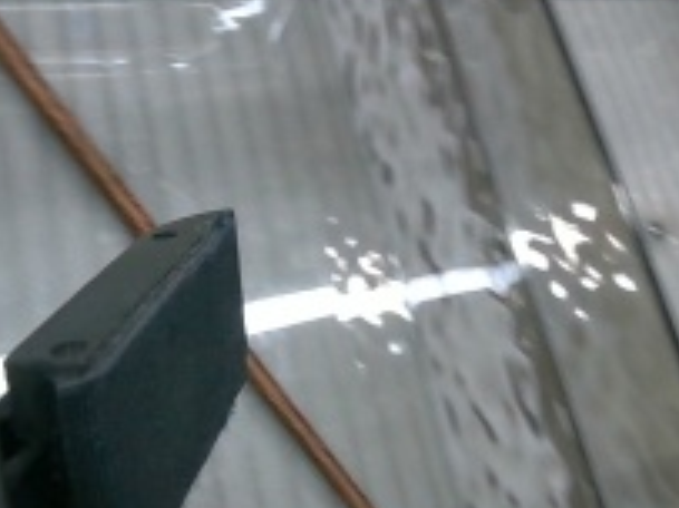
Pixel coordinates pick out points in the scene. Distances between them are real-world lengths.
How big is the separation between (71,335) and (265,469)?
0.500ft

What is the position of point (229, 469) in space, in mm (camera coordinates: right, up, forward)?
(-29, -59, 213)

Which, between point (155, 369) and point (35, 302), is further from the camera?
point (35, 302)

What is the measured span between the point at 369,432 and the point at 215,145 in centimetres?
10.4

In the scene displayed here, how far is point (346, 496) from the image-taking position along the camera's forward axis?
21.5cm

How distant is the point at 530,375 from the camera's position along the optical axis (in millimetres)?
176

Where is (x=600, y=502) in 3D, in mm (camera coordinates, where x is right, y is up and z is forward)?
(58, -55, 158)

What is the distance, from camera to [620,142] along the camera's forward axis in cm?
29.0

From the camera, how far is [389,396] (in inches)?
9.03

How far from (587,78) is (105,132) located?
0.192 m

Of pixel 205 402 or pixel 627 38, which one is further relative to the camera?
pixel 627 38

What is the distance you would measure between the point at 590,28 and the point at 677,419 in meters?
0.195

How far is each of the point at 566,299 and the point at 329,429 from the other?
81 mm

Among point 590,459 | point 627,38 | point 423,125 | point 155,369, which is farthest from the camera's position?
point 627,38

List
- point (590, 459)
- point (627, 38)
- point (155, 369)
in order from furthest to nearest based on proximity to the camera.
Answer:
point (627, 38) > point (590, 459) > point (155, 369)

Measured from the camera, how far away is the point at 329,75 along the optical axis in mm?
263

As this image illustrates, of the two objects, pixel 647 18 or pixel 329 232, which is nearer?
pixel 329 232

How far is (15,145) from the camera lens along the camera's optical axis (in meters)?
0.228

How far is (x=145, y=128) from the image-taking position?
0.786 feet

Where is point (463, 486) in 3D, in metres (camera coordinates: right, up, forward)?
(0.038, -0.070, 0.222)

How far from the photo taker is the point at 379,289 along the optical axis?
0.240 m

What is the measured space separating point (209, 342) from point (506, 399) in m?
0.118

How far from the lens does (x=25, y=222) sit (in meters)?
0.222
